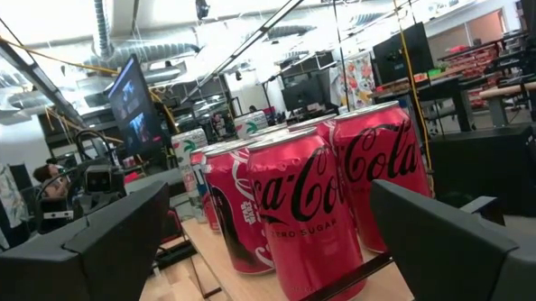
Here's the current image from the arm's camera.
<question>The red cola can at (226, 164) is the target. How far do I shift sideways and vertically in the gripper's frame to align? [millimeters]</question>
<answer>left: 29mm, down: 57mm</answer>
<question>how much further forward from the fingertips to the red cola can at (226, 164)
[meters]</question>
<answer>approximately 0.145m</answer>
